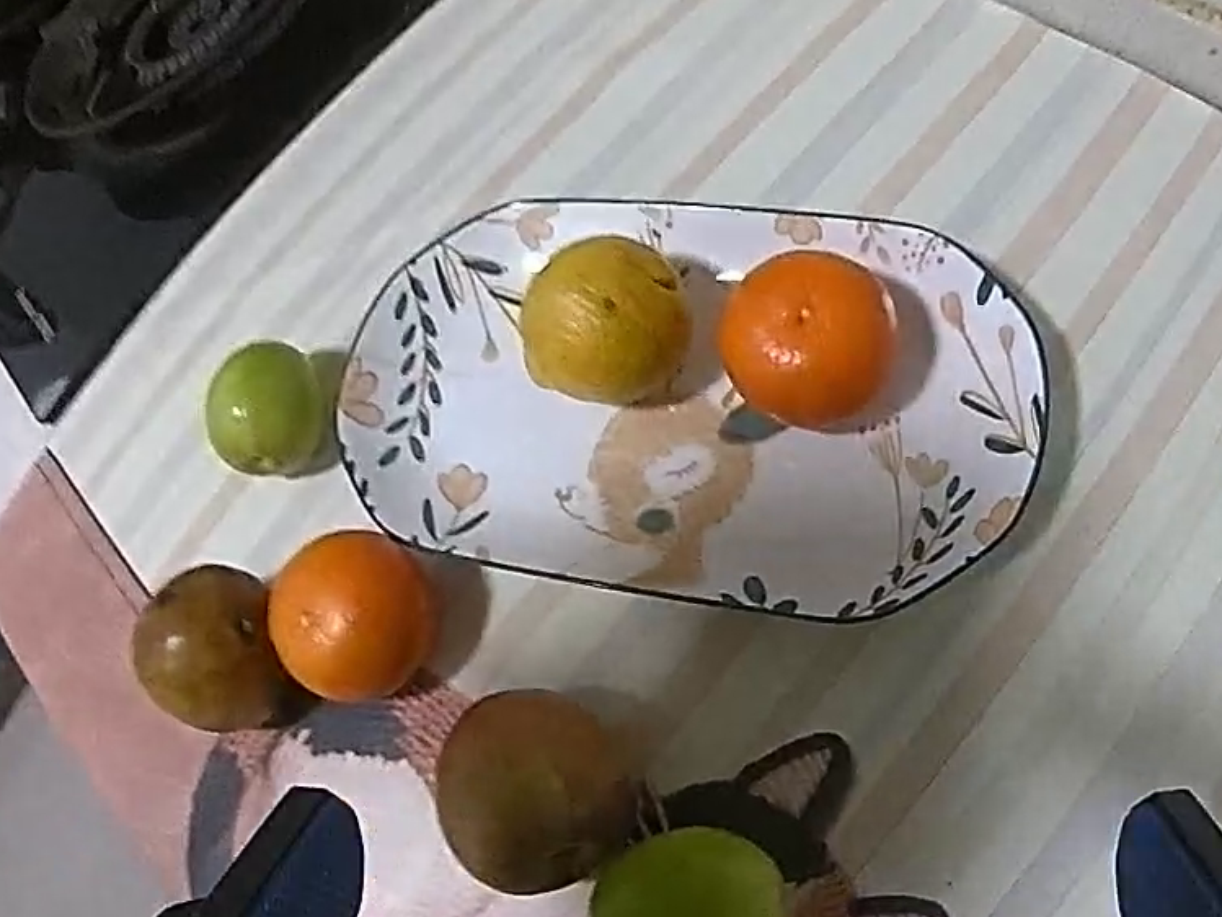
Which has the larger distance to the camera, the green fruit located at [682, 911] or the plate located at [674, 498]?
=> the plate
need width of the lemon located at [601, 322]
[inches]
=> 2.4 inches
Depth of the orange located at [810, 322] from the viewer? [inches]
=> 13.0 inches
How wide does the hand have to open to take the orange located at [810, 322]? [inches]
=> 2.3 inches
